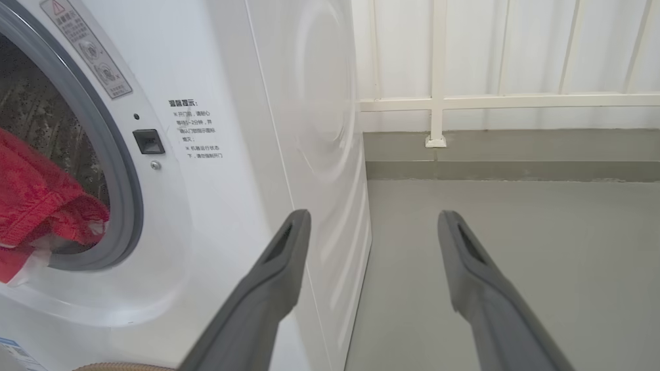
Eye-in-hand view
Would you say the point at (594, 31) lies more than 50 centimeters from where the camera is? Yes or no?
yes
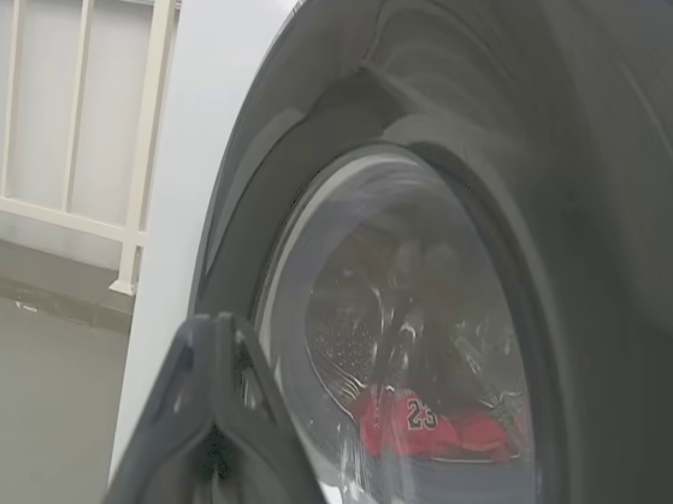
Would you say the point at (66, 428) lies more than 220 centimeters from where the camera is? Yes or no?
no
